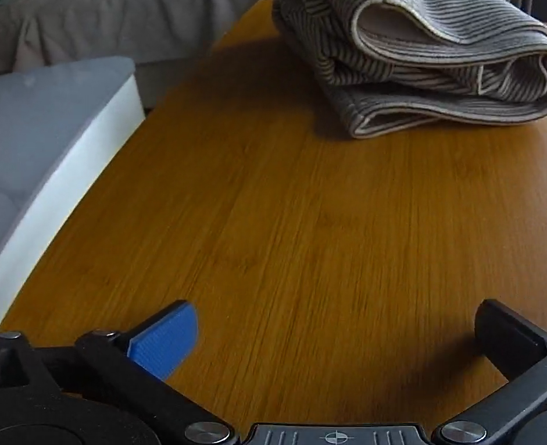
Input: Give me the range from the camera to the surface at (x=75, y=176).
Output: Around 20 inches
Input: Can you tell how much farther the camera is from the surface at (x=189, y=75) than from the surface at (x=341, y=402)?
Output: Around 7 inches
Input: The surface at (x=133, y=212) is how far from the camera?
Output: Around 8 inches
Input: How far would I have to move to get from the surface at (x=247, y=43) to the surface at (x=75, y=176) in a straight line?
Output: Around 11 inches
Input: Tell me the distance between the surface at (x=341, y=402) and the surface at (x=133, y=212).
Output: Around 5 inches
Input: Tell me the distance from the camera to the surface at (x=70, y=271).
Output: Around 7 inches
